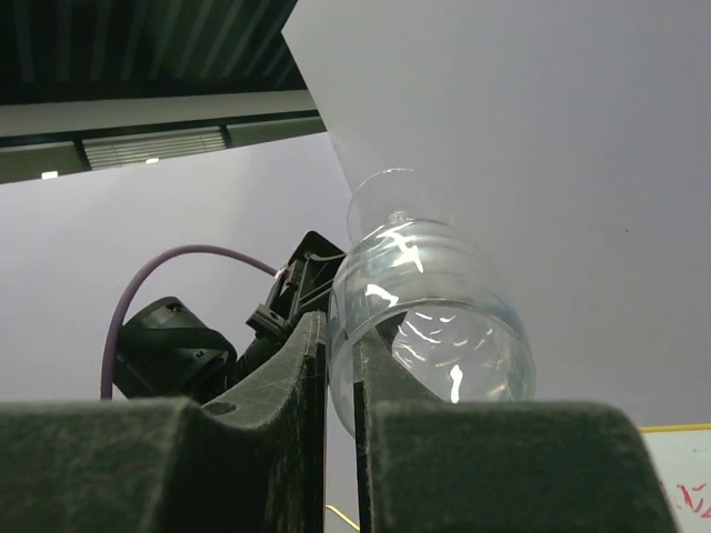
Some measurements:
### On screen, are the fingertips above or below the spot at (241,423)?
above

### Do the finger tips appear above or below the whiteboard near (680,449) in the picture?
above

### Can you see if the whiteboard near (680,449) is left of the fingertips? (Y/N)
N

